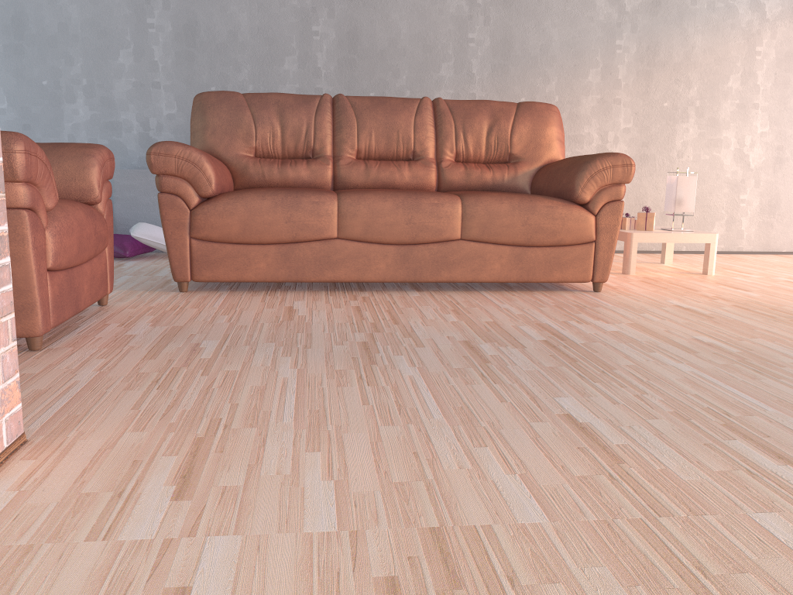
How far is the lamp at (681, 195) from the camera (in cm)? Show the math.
Edge pixels: (688, 168), (682, 230)
Real size ≈ 37.1 cm
Apparent size = √((688 - 682)² + (230 - 168)²) = 62 px
Focal length ≈ 690 px
Depth = focal length · real size / apparent size = 690 · 37.1 / 62 = 412.9 cm
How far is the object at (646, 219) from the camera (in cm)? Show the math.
Edge pixels: (645, 205), (645, 230)
Real size ≈ 14.5 cm
Apparent size = 230 - 205 = 25 px
Depth = focal length · real size / apparent size = 690 · 14.5 / 25 = 400.2 cm
